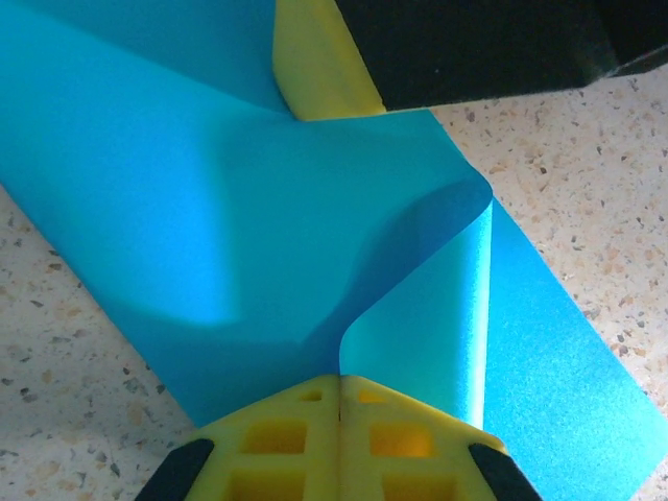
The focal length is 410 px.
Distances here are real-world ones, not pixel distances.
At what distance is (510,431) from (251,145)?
0.10 m

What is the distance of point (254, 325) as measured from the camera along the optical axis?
97mm

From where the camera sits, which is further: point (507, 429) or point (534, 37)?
point (507, 429)

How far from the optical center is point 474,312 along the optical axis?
10.5 cm

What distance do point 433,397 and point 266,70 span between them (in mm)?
93

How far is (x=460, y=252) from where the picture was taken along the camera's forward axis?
107mm

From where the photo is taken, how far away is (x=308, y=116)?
0.10m

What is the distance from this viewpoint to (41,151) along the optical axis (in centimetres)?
9.1

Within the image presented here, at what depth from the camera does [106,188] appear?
0.09m

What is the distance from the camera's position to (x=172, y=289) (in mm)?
94

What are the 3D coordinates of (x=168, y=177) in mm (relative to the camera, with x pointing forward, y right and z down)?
(97, -39, -17)

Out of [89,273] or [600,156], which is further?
[600,156]

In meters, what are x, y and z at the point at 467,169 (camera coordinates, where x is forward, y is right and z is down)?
(0.114, 0.037, -0.023)

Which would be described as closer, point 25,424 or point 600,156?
point 25,424

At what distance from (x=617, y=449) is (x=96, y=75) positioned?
0.17m

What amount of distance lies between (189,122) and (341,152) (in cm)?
3.9

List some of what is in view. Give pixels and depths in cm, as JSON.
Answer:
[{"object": "paper", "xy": [210, 209], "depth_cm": 9.8}]

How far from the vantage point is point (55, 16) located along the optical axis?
0.10 m
